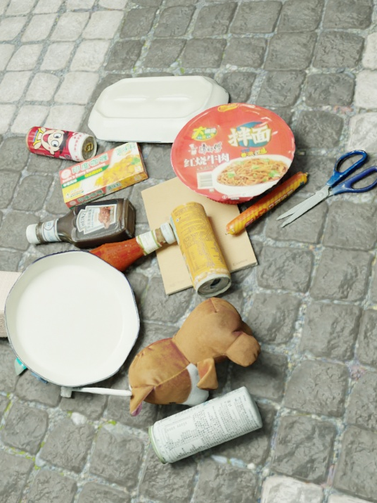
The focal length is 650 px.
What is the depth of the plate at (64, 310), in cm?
98.7
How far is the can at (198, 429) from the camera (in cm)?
87.5
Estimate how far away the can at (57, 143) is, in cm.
122.0
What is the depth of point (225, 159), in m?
1.00
